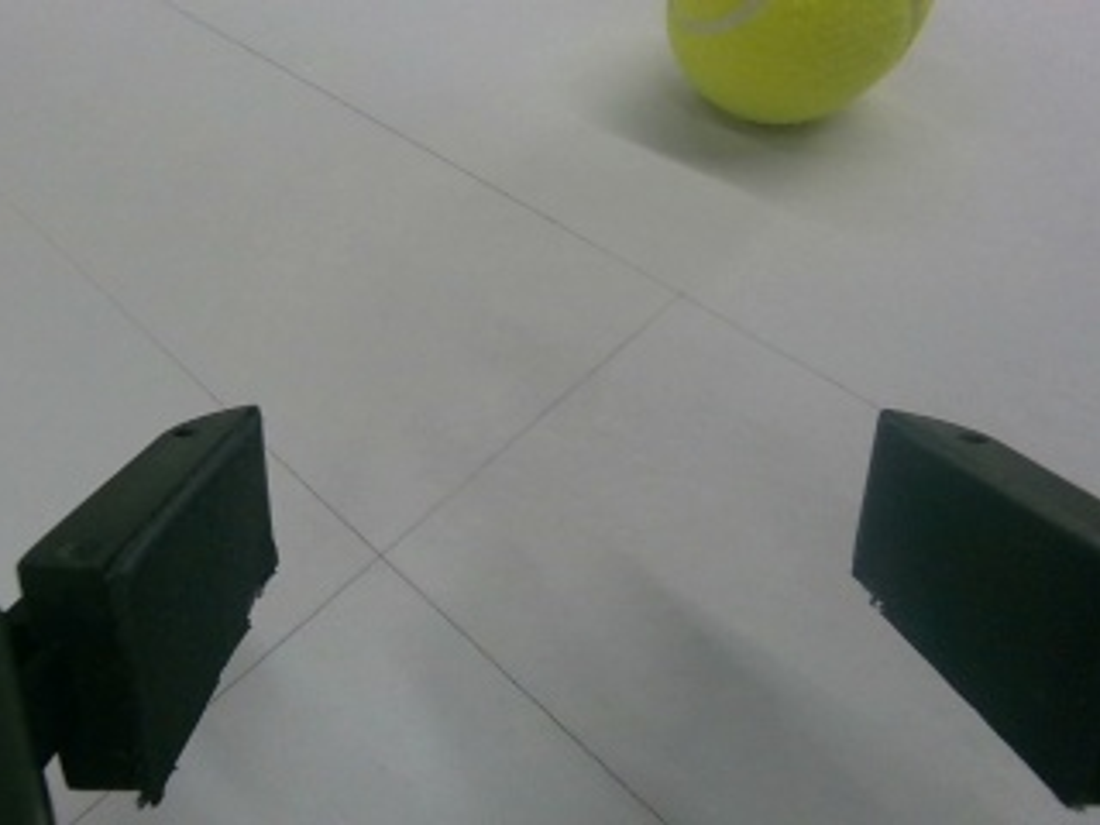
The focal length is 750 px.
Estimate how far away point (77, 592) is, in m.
0.063
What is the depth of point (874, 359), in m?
0.162
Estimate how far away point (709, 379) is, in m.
0.159
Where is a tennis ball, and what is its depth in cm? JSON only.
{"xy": [782, 60], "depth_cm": 18.2}
